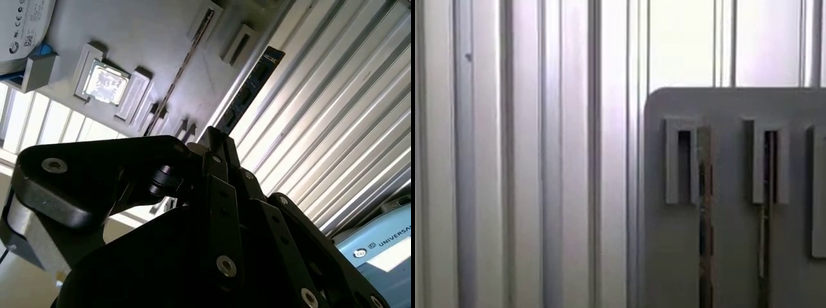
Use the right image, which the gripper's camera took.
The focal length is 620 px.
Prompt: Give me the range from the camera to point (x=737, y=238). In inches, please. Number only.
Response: 10.7

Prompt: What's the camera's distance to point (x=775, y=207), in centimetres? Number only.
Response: 27.0

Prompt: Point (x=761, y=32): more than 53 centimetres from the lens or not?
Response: no

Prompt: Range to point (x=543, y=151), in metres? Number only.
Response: 0.282

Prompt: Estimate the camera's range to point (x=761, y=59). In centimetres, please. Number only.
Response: 27.6

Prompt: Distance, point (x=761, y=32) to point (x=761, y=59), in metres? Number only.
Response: 0.013

